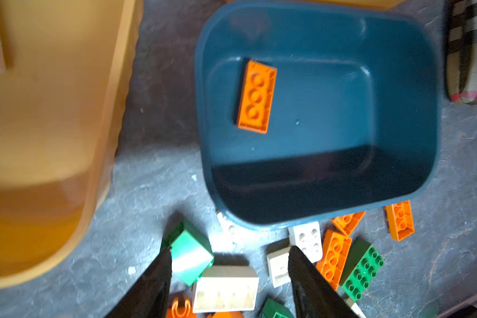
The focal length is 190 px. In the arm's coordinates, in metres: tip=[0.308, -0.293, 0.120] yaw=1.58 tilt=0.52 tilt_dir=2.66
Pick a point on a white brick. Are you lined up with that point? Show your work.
White brick: pixel (226, 288)
Where the gripper would land: (203, 200)
Offset right in the image ≈ 0.019 m
Offset up in the image ≈ -0.078 m
Image right, in the arm's axes = (cos(yaw), sin(yaw)) = (cos(1.58), sin(1.58)) = (-0.009, 1.000)
Image up, in the arm's axes = (-sin(yaw), cos(yaw)) = (-1.000, -0.009)
Move = offset right × image right + offset up × image up = 0.019 × (-0.009, 1.000) + (-0.078) × (-1.000, -0.009) = (0.078, 0.020) m
New position = tip + move = (0.308, -0.293) + (0.078, 0.020) = (0.386, -0.273) m
Distance to move = √(0.078² + 0.020²) = 0.081 m
Lined up (within 0.02 m)? 0.081 ≥ 0.02, so no
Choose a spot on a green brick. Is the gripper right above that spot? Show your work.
Green brick: pixel (191, 253)
Where the gripper would land: (203, 200)
Offset right in the image ≈ -0.014 m
Offset up in the image ≈ -0.036 m
Image right, in the arm's axes = (cos(yaw), sin(yaw)) = (cos(1.58), sin(1.58)) = (-0.009, 1.000)
Image up, in the arm's axes = (-sin(yaw), cos(yaw)) = (-1.000, -0.009)
Move = offset right × image right + offset up × image up = -0.014 × (-0.009, 1.000) + (-0.036) × (-1.000, -0.009) = (0.036, -0.014) m
New position = tip + move = (0.308, -0.293) + (0.036, -0.014) = (0.344, -0.307) m
Distance to move = √(0.036² + (-0.014)²) = 0.039 m
Lined up (within 0.02 m)? 0.039 ≥ 0.02, so no
